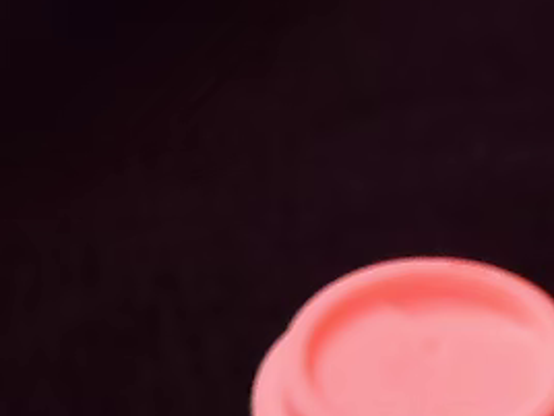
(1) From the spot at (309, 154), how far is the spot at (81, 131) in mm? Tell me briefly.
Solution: Just about 43 millimeters.
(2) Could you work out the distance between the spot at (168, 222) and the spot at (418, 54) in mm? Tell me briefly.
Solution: Roughly 67 millimeters in a straight line.
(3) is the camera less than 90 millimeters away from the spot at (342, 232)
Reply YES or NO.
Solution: NO
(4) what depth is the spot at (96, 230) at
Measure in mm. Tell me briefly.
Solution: I'd estimate 169 millimeters.
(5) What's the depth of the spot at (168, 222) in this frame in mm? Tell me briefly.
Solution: Close to 170 millimeters.
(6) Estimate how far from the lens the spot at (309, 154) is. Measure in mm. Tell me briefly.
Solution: Around 181 millimeters.
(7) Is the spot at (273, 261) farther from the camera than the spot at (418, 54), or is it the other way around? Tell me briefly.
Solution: The spot at (418, 54) is further away.
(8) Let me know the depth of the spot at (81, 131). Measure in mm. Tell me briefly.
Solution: I'd estimate 182 millimeters.
